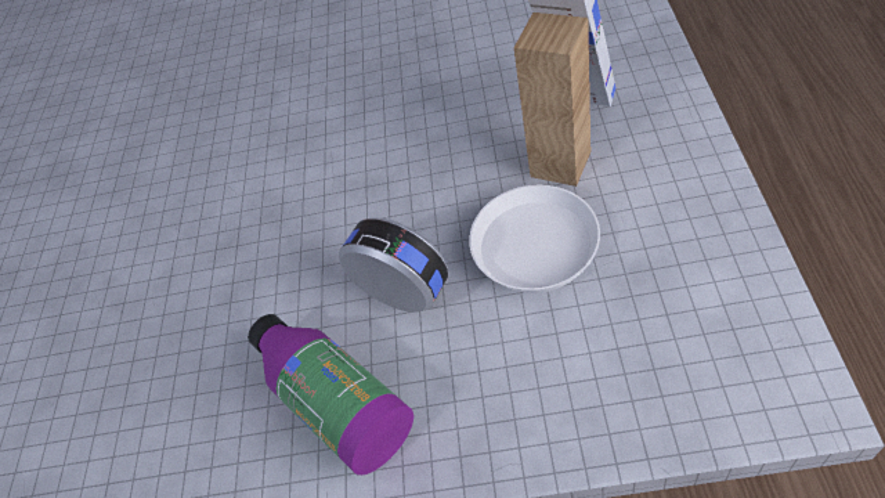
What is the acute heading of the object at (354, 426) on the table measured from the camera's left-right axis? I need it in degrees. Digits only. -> 43
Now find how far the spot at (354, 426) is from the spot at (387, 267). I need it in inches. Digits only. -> 5
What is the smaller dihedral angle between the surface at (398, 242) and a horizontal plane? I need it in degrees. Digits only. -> 22
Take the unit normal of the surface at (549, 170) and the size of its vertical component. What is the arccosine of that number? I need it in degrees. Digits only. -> 90
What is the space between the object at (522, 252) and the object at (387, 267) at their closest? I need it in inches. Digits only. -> 1
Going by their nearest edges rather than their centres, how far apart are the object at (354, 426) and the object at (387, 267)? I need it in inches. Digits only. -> 2
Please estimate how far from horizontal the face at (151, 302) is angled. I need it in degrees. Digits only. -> 0
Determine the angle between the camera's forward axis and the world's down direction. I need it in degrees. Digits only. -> 37
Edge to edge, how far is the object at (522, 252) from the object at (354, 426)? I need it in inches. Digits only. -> 5
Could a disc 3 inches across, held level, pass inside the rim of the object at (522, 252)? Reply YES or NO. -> YES
